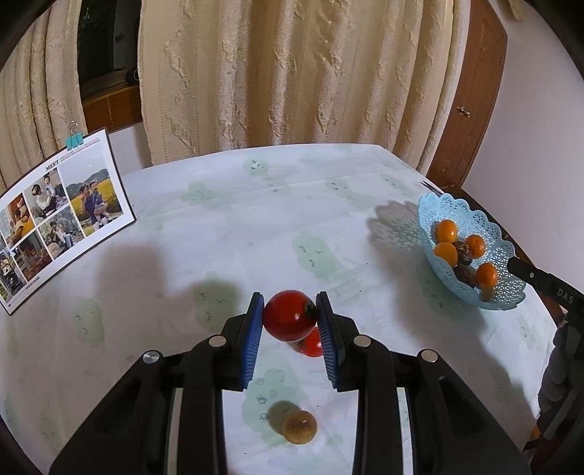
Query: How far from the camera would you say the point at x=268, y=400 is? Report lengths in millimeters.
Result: around 144 millimeters
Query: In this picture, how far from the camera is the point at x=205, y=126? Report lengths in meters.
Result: around 0.492 meters
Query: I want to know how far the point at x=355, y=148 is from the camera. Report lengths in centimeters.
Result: around 49.3 centimeters
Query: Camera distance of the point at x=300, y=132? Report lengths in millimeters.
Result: around 658 millimeters
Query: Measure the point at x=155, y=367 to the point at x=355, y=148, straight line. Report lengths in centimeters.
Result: around 54.9 centimeters
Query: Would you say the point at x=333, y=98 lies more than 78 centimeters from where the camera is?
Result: no
